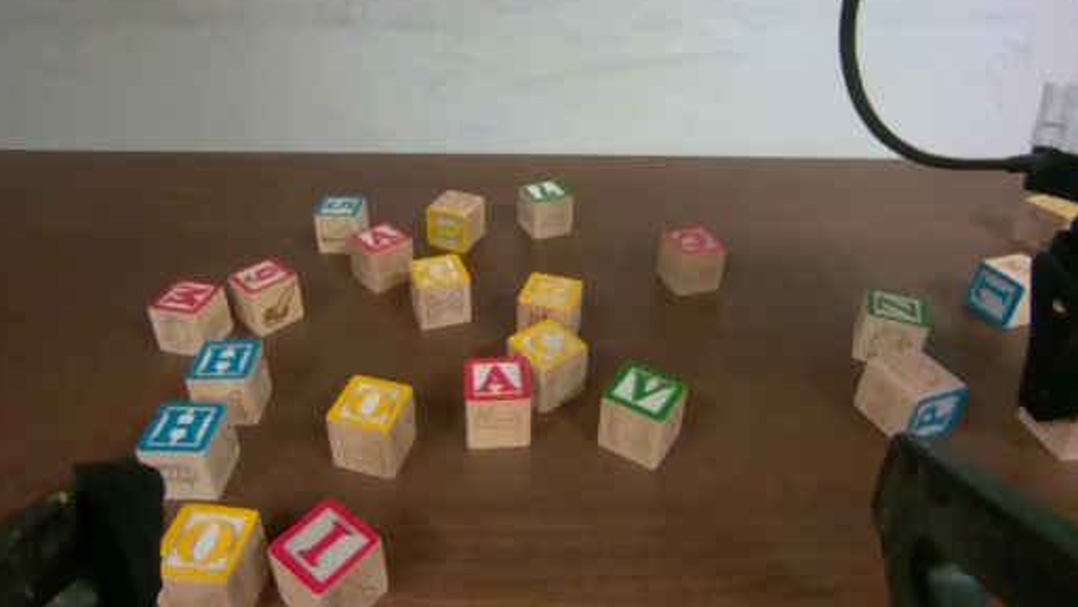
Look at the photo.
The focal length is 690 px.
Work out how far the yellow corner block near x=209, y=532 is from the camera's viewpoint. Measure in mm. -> 248mm
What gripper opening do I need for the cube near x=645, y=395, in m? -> 0.039m
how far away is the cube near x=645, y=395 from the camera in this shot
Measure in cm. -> 30.9cm
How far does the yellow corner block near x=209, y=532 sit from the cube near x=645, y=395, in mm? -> 186mm
